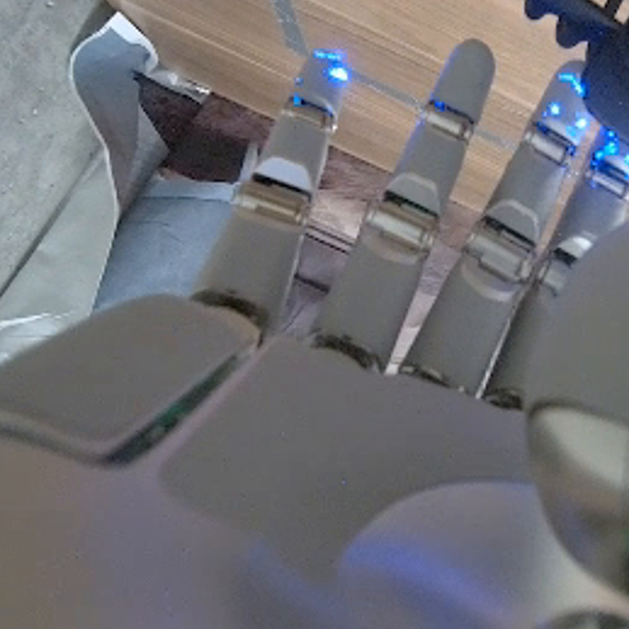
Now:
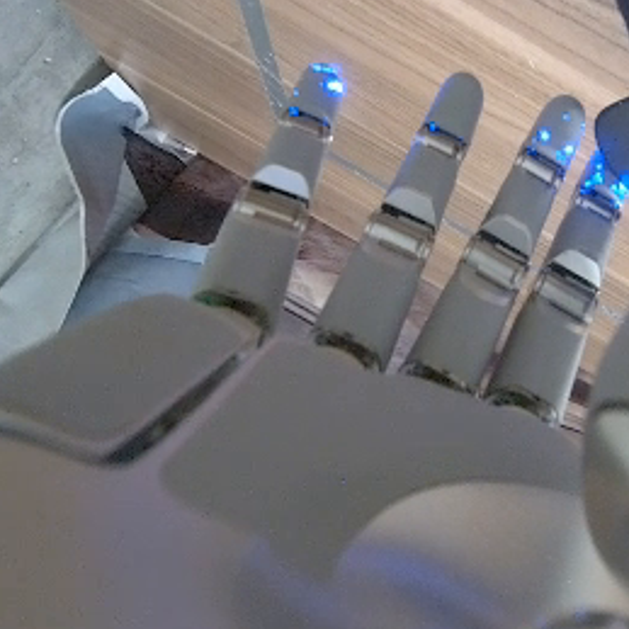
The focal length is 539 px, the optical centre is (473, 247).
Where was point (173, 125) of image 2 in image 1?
[184, 63]
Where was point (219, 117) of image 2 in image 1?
[229, 47]
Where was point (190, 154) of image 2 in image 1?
[203, 93]
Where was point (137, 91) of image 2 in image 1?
[143, 29]
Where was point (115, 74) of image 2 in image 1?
[119, 13]
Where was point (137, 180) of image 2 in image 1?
[155, 126]
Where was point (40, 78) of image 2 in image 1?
[45, 24]
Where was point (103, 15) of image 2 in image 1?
out of view
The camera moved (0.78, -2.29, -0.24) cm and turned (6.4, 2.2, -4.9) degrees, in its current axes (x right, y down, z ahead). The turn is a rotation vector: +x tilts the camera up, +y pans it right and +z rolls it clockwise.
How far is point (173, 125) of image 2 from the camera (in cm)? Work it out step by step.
Same point in image 1: (184, 63)
Lens distortion: small, but non-square pixels can throw off triangulation
Depth: about 64.1 cm
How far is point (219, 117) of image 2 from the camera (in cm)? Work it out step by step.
Same point in image 1: (229, 47)
Lens distortion: small, but non-square pixels can throw off triangulation
Depth: about 54.0 cm
